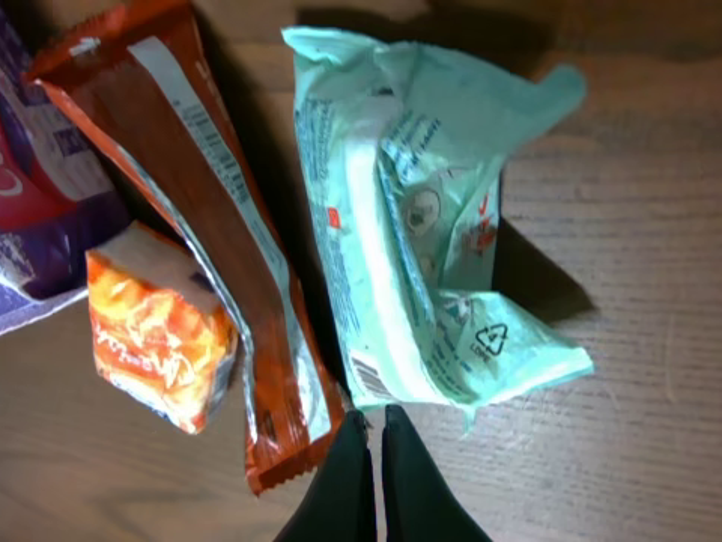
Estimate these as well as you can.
Q1. Does the camera see pixel [145, 509] at a greater distance than pixel [203, 92]?
A1. Yes

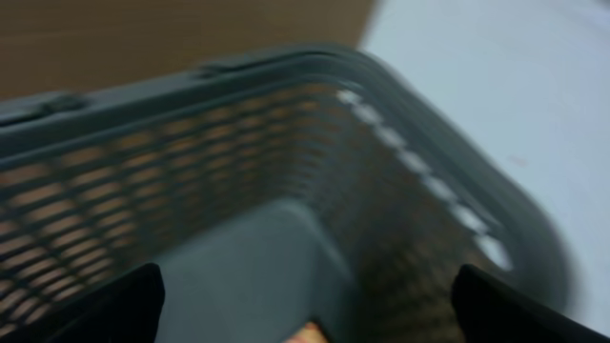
Q2. Does the camera see pixel [263, 245] at a greater distance than pixel [529, 267]?
A2. Yes

